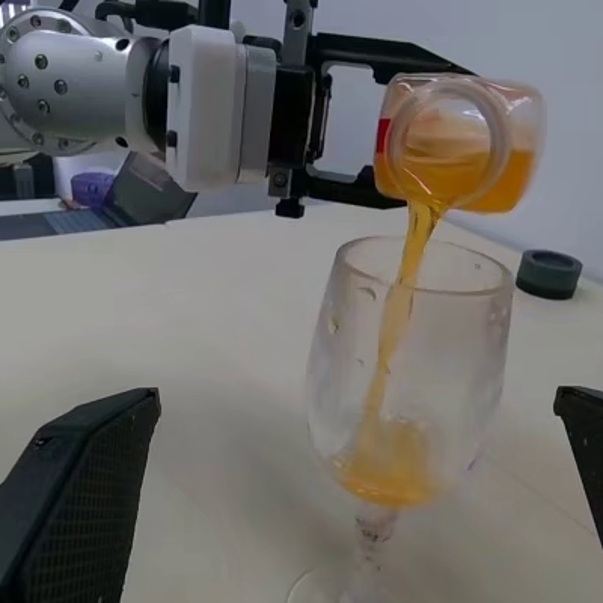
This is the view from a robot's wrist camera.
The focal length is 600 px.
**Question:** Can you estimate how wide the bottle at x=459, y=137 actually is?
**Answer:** Close to 5.4 cm.

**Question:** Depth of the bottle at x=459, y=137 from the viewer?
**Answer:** 19.2 cm or so.

